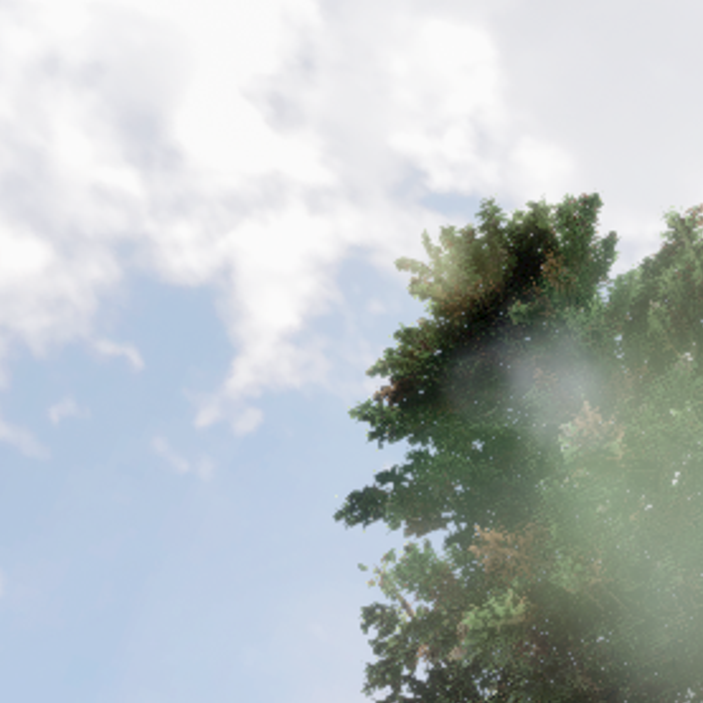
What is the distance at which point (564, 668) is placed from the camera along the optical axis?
3636 mm

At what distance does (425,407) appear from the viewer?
675cm

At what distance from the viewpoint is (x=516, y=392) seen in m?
6.33

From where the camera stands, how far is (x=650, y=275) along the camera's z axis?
607cm

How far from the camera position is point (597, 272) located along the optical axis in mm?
5383

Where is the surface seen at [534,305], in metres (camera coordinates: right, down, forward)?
(1.23, -0.31, 5.17)

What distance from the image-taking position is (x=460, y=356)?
5740 mm

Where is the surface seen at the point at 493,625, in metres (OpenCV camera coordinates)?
(0.63, 1.15, 3.43)

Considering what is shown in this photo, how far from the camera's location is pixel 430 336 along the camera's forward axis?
6.52 meters

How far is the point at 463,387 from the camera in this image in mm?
6438

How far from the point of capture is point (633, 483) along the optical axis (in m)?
3.79
